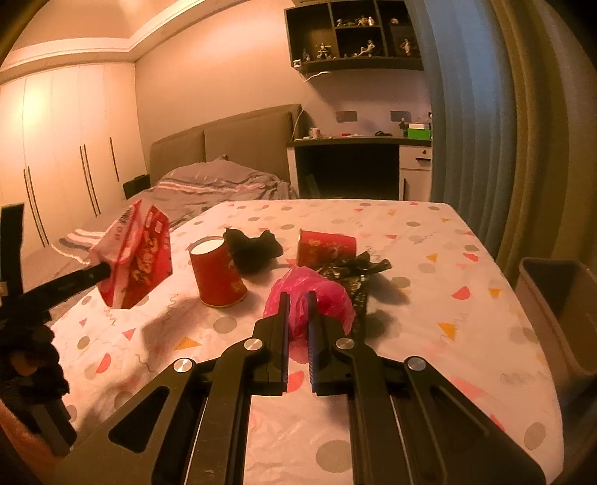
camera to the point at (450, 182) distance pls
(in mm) Its depth is about 873 mm.
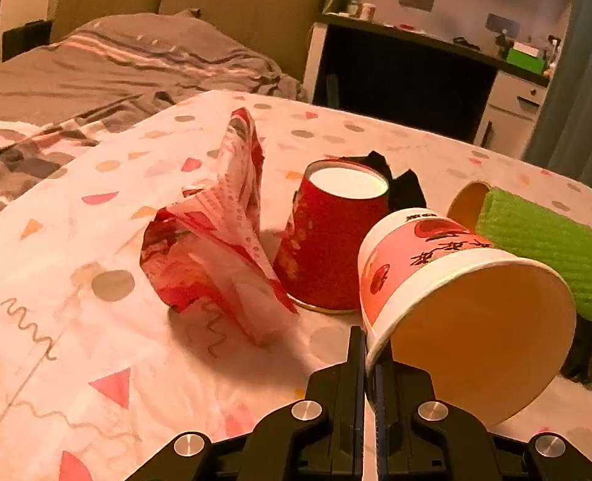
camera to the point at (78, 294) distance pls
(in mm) Its depth is about 228 mm.
